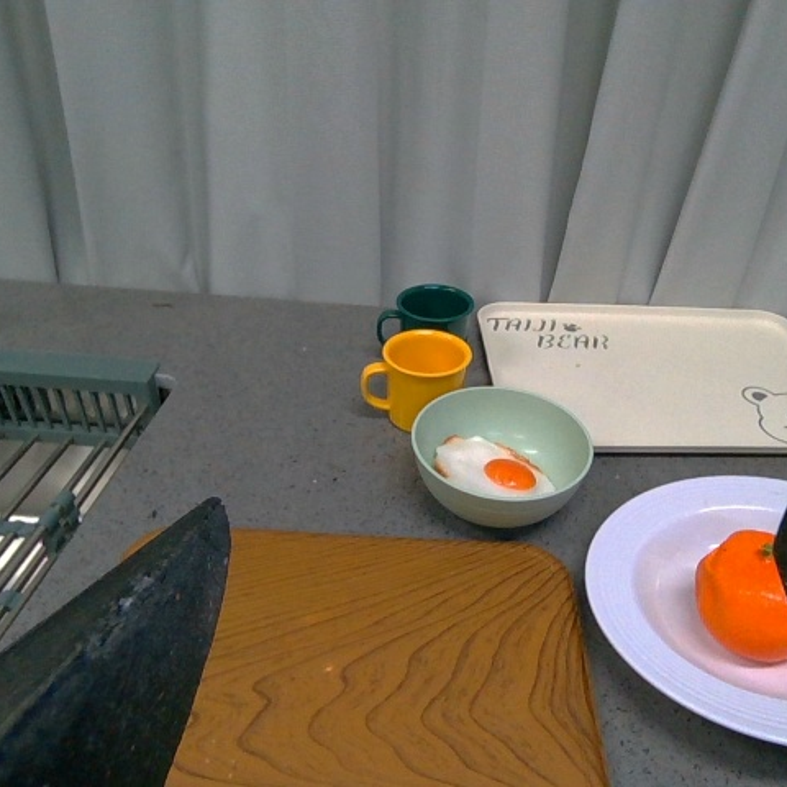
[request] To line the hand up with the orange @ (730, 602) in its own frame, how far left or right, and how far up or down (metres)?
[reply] Shift 0.160m to the right and 0.221m down.
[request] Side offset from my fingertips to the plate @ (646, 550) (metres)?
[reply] About 0.131m to the right.
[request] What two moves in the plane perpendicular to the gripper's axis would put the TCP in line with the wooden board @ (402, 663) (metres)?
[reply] It's 0.029m to the left and 0.246m down.
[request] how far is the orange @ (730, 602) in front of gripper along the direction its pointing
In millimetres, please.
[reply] 189mm in the pointing direction.
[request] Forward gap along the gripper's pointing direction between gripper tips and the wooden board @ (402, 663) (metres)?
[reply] That'd be 0.168m.
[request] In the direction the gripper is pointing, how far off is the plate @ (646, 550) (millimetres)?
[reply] 249mm more.
